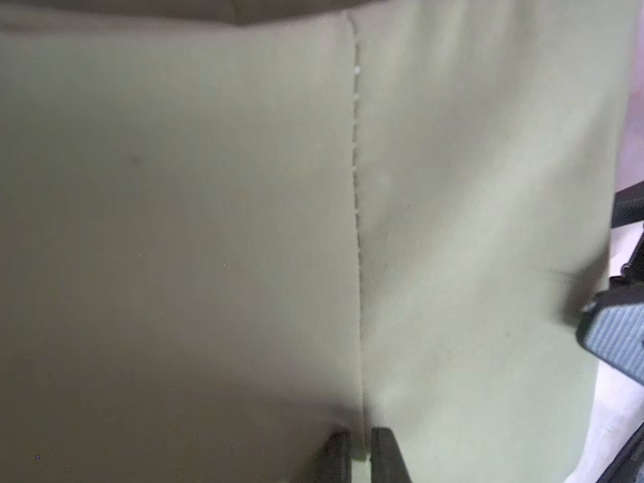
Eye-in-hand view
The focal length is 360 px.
Judging by eye, point x=261, y=171 is 6.8 cm from the camera.
Measured from the camera, point x=211, y=166 is 6.5 cm away.
The camera is separated from point x=262, y=304 by 7.6 cm.
Judging by eye, point x=85, y=109 is 5.8 cm from the camera.
The distance from the camera to point x=463, y=329 is 9.9 cm.
